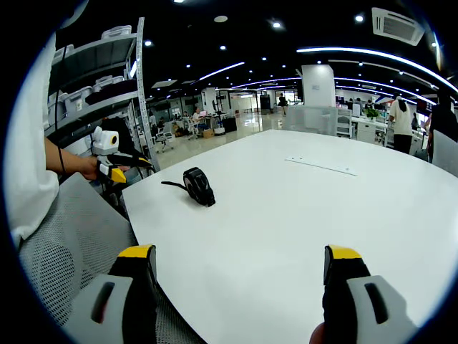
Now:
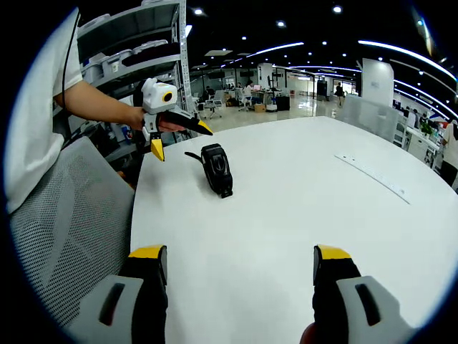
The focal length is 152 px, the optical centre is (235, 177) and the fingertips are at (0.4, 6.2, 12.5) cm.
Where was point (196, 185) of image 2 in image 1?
[182, 203]
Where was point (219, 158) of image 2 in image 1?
[201, 176]
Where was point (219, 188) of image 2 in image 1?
[205, 200]
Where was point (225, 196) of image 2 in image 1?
[211, 205]
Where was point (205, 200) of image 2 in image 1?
[195, 211]
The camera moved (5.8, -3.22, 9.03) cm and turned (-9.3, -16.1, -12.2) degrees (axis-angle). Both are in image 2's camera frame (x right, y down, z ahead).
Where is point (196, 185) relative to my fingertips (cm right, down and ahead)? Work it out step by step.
Same point in image 1: (182, 203)
Lens distortion: small
Without the rotation = (182, 203) rotated by (9.3, 16.1, 12.2) degrees = (225, 171)
Disparity in x = 225 - 196 = 29 px
Pixels from centre = 225 - 235 = -10 px
Depth = (focal length * move right - pixels from centre * move ahead) / disparity = (152 * 5.8 - (-10) * 9.03) / 29 = (881.6 - (-90.3)) / 29 = 971.9 / 29 = 33.5 cm
Right of the camera: about -8.9 cm
Down from the camera: about 1.8 cm
Offset = (right, down, depth) - fingertips = (-8.9, 1.8, 33.5) - (0.4, 6.2, 12.5) = (-9.3, -4.4, 21.0) cm
Between the fingers? no
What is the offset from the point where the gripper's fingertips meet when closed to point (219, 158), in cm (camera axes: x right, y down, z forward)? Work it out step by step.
Same point in image 1: (201, 176)
Lens distortion: small
Without the rotation = (201, 176) rotated by (9.3, 16.1, 12.2) degrees = (247, 149)
Disparity in x = 247 - 219 = 28 px
Pixels from centre = 247 - 235 = 12 px
Depth = (focal length * move right - pixels from centre * move ahead) / disparity = (152 * 5.8 - 12 * 9.03) / 28 = (881.6 - 108.36) / 28 = 773.24 / 28 = 27.6 cm
Right of the camera = (x - centre x) * depth / focal length = (219 - 235) * 27.6 / 152 = -2.9 cm
Down from the camera = (y - centre y) * depth / focal length = (158 - 177) * 27.6 / 152 = -3.4 cm
Offset = (right, down, depth) - fingertips = (-2.9, -3.4, 27.6) - (0.4, 6.2, 12.5) = (-3.3, -9.6, 15.1) cm
Between the fingers? no
